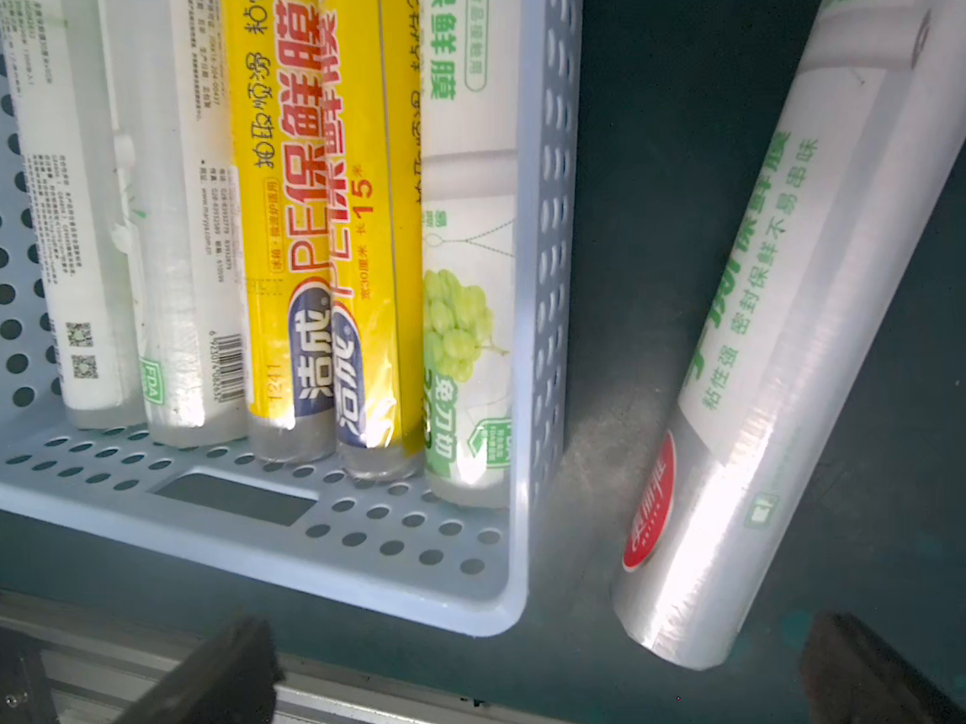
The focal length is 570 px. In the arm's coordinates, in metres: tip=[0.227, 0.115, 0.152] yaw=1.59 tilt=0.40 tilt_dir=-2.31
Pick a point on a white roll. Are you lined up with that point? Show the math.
White roll: pixel (841, 235)
Where the gripper would land: (639, 400)
Error right in the picture ~ 0.057 m
Error up in the picture ~ 0.065 m
Picture right, in the arm's axes = (cos(yaw), sin(yaw)) = (cos(1.59), sin(1.59)) = (-0.019, 1.000)
Picture up, in the arm's axes = (-sin(yaw), cos(yaw)) = (-1.000, -0.019)
Move = error right * picture right + error up * picture up = 0.057 * (-0.019, 1.000) + 0.065 * (-1.000, -0.019) = (-0.066, 0.056) m
Target = tip + move = (0.227, 0.115) + (-0.066, 0.056) = (0.161, 0.171) m
Length of the move = sqrt((-0.066)**2 + 0.056**2) = 0.087 m
Lined up (within 0.02 m)? 0.087 >= 0.02, so no
